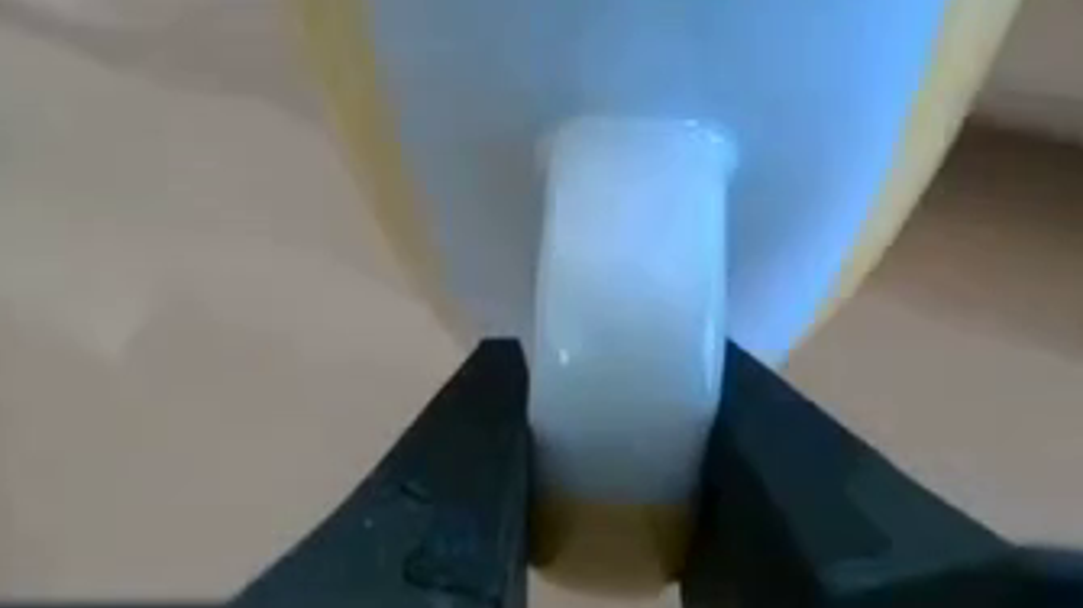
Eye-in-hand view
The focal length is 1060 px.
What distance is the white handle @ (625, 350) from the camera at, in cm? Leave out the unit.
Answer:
8.6
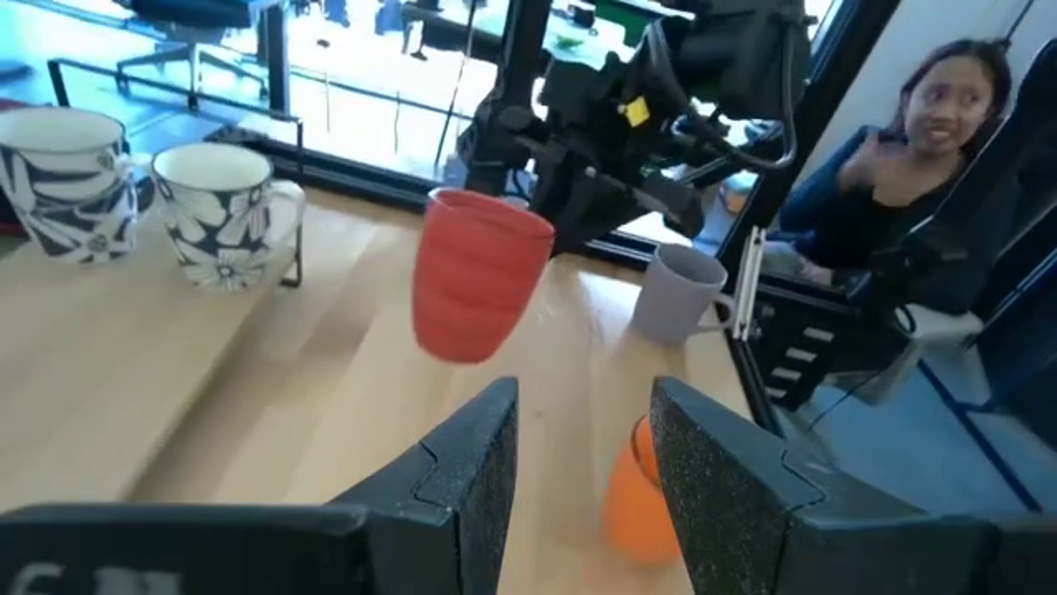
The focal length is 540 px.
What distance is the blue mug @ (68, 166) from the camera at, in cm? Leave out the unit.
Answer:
39.0
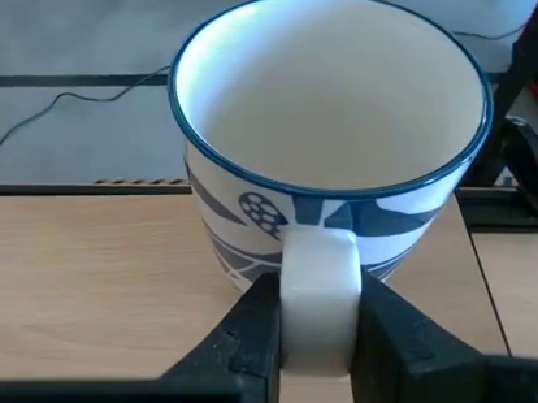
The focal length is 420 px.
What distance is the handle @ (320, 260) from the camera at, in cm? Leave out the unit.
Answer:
9.2
